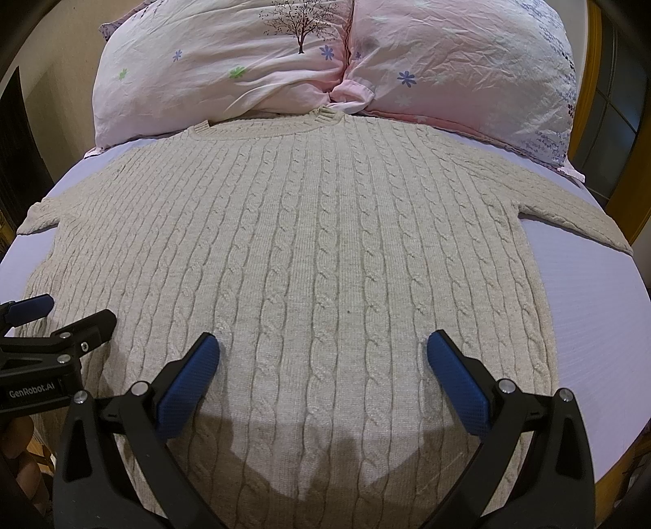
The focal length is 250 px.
Prompt: How far off is the point at <261, 64> from whoever took this picture?
Response: around 9.7 inches

Prompt: Which of the point at <239, 417> or the point at <284, 242> is the shorter distance from the camera?
Response: the point at <239, 417>

Prompt: How far back from the lens is the point at <522, 210>?
Response: around 7.0 inches

Prompt: The point at <298, 304> is how far from the camera?
Response: around 5.1 inches

Prompt: Taking 10 inches as the threshold, is the point at <432, 319> beyond it from the camera? Reply YES or NO.
Response: NO

Prompt: Where along the depth axis is the point at <357, 194>, counting from the camera?
Response: around 7.1 inches

